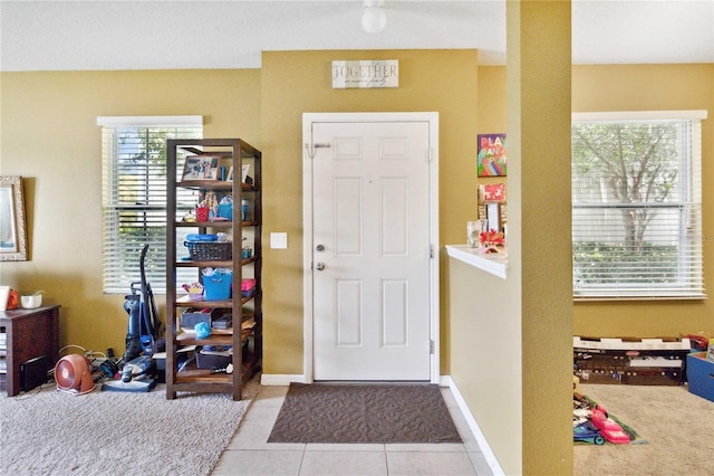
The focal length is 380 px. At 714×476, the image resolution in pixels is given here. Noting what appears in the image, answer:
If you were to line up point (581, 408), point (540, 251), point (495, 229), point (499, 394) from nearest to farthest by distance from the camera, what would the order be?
point (540, 251) < point (499, 394) < point (581, 408) < point (495, 229)

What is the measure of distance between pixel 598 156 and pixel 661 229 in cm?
80

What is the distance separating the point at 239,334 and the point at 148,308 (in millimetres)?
920

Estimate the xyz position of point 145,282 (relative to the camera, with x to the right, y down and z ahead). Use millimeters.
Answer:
(-1699, 354, 3086)

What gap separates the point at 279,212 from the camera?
9.84ft

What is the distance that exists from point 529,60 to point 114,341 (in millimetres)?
3682

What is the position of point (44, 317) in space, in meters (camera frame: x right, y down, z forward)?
(-2.51, 0.64, 3.08)

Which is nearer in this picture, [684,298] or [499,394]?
[499,394]

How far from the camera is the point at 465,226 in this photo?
2979 mm

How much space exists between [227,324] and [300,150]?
4.67 ft

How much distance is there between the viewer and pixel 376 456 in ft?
6.81

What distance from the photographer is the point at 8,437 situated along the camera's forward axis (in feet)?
7.39

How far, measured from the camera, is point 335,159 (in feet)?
9.69

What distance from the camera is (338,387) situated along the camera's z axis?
2.91 m

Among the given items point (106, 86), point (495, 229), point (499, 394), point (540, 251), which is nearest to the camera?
point (540, 251)

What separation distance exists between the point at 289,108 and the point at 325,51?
514 mm

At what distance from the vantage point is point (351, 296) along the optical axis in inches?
117

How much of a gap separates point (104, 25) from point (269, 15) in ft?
3.74

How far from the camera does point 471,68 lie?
2963mm

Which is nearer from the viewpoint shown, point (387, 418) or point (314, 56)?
point (387, 418)

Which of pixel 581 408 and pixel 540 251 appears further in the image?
pixel 581 408

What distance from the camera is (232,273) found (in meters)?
2.72

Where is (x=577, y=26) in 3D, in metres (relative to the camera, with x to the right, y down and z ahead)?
(1.52, -1.45, 2.64)
